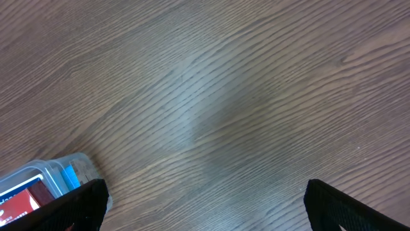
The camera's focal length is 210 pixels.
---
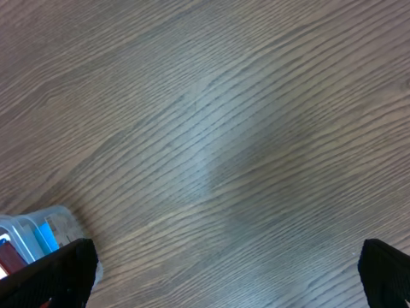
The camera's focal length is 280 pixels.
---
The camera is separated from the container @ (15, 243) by 277 millimeters.
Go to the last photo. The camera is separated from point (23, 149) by 377 millimeters.
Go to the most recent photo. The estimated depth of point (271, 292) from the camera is 352 millimeters.
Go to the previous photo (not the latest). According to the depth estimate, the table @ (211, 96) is 345 millimeters from the camera.
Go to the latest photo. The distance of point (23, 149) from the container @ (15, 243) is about 146 millimeters.
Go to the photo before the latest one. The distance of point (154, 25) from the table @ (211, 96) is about 150 millimeters.
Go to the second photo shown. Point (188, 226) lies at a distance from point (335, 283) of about 202 millimeters.
